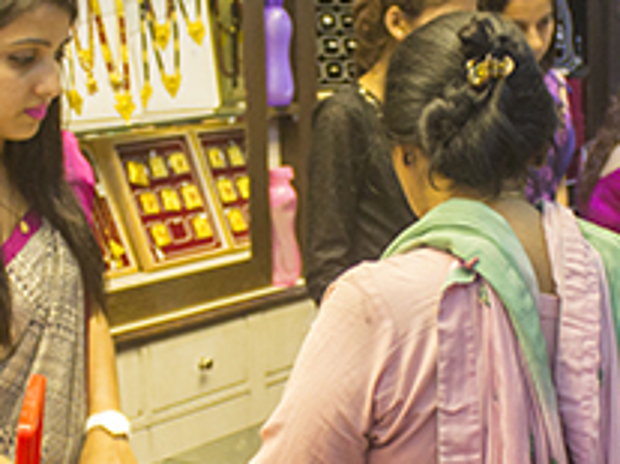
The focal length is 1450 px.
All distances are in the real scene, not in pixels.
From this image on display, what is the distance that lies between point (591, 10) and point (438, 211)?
5465 millimetres

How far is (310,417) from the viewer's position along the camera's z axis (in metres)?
1.40

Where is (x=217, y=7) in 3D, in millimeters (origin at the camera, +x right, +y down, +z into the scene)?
(-282, -680, 4431)

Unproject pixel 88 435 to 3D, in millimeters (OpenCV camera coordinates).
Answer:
(-324, 298, 2099)

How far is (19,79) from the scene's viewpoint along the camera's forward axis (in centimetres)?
193

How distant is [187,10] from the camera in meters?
4.37

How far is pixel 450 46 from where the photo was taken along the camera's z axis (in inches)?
59.3

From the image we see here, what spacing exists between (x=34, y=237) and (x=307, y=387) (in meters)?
0.79

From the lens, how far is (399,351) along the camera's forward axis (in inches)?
54.7

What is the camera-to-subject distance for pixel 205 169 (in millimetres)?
4471

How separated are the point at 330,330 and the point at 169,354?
9.47ft

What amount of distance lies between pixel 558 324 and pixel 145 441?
2.86m

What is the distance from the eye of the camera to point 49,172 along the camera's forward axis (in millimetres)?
2118

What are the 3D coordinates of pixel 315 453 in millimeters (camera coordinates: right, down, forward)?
(6, 216, 1400)

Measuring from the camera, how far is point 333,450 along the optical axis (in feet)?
4.59

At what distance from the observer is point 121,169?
14.0ft
